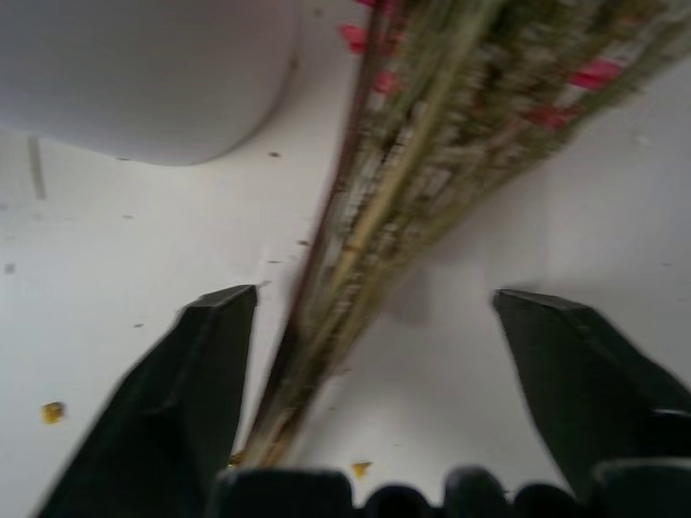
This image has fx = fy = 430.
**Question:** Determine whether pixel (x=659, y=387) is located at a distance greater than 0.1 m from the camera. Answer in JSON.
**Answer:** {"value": false}

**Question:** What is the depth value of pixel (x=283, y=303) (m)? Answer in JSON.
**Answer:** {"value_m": 0.119}

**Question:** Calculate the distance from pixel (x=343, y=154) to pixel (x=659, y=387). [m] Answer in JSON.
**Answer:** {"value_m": 0.068}

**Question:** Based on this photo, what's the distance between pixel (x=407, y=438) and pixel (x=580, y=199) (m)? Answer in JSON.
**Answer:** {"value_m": 0.078}

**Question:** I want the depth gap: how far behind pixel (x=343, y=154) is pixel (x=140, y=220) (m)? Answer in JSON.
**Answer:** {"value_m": 0.037}

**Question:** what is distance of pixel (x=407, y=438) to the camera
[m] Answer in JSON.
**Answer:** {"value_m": 0.116}

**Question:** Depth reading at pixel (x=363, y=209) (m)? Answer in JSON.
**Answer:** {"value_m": 0.088}

